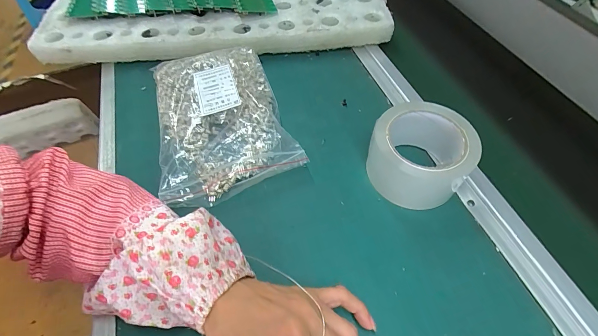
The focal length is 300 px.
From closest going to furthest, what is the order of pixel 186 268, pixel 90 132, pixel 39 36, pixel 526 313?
1. pixel 186 268
2. pixel 526 313
3. pixel 39 36
4. pixel 90 132

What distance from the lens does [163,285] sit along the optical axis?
224 mm

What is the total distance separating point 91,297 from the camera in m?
0.235

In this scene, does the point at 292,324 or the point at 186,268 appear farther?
the point at 186,268

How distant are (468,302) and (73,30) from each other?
0.639 metres

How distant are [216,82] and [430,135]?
277 mm

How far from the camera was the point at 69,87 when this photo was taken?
3.075ft

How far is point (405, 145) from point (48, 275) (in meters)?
0.395

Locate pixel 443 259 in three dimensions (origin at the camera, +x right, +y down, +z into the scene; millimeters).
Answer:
(145, 91, 304)

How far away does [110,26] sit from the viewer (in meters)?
0.481

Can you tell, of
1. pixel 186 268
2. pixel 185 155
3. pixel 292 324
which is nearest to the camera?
pixel 292 324

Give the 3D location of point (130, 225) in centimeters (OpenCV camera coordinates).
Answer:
(-13.8, 4.7, 24.9)

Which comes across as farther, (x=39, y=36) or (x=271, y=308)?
(x=39, y=36)

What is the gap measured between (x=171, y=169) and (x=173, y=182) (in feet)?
0.064

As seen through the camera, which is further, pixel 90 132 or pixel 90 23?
pixel 90 132

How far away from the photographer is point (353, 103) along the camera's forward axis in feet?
1.439

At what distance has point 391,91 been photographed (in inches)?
17.56

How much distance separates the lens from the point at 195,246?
23.6 centimetres

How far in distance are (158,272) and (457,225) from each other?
29.3 centimetres

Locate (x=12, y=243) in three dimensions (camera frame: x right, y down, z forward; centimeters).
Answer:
(-23.2, 6.2, 24.7)

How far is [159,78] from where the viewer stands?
0.426 meters

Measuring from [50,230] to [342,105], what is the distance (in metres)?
0.353

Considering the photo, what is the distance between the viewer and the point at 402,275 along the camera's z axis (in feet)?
0.966
